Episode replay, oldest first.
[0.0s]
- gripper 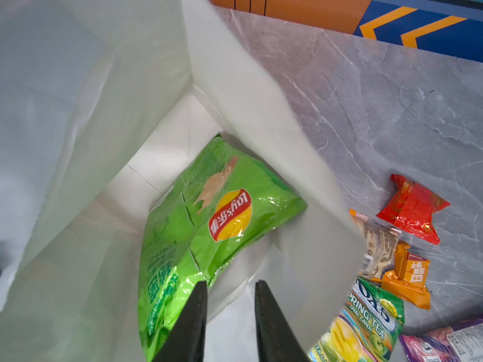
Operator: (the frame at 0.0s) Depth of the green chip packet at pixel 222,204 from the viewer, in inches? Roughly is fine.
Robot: around 6 in
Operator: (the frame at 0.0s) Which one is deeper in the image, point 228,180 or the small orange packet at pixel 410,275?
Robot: the small orange packet at pixel 410,275
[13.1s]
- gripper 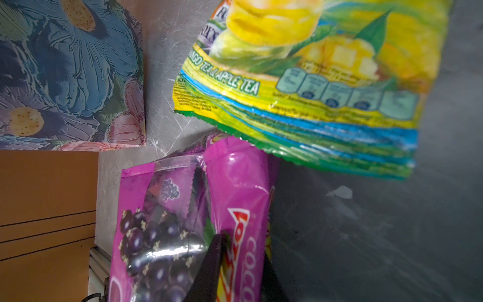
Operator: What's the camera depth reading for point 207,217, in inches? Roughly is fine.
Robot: around 4 in
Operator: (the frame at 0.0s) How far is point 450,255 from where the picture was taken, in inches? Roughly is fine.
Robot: around 14 in
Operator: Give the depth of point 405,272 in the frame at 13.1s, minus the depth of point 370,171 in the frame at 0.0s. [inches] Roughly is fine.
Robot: -12 in
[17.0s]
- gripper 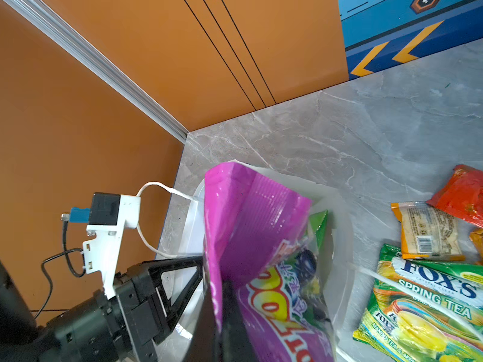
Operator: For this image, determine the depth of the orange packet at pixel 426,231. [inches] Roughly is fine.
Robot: around 14 in
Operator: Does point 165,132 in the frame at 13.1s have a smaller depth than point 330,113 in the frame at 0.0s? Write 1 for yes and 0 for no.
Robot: 1
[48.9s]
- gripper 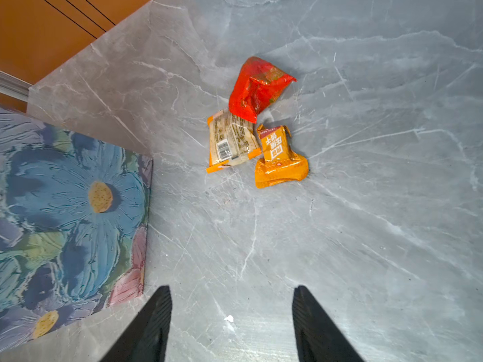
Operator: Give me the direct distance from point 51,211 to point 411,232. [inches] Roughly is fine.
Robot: around 14 in
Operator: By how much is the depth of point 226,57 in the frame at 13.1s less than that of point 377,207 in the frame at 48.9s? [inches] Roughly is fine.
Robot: 6 in
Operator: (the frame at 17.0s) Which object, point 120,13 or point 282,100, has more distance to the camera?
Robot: point 282,100
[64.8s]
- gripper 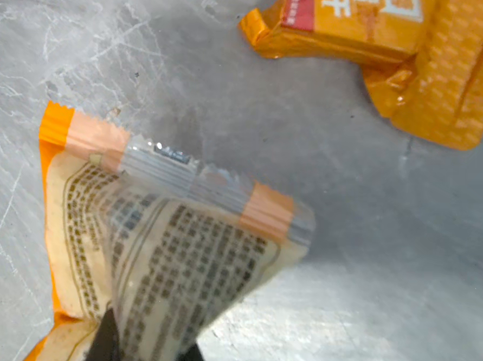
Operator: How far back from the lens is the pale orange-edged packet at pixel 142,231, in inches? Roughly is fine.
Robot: around 3 in
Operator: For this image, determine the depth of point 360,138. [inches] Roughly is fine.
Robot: around 6 in
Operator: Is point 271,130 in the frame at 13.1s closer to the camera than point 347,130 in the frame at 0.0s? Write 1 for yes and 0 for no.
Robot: 1
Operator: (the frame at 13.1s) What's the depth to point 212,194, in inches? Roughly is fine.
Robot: around 4 in
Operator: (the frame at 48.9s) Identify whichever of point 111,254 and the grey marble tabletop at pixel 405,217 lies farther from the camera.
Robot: point 111,254
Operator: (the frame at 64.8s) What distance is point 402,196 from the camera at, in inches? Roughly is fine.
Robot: around 6 in
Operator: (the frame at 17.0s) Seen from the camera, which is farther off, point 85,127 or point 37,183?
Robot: point 85,127
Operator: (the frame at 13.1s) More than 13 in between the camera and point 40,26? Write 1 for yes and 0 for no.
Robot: 0
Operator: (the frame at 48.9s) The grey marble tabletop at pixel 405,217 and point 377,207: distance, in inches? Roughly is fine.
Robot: around 1 in
